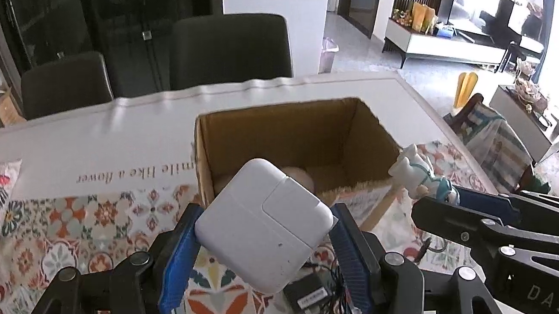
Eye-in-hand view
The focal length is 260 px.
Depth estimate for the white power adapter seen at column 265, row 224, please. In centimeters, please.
Around 9.6 cm
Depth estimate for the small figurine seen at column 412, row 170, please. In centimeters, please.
Around 13.1 cm
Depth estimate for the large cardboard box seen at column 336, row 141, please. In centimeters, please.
Around 42.2 cm
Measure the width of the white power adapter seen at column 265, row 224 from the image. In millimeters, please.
Around 42 mm
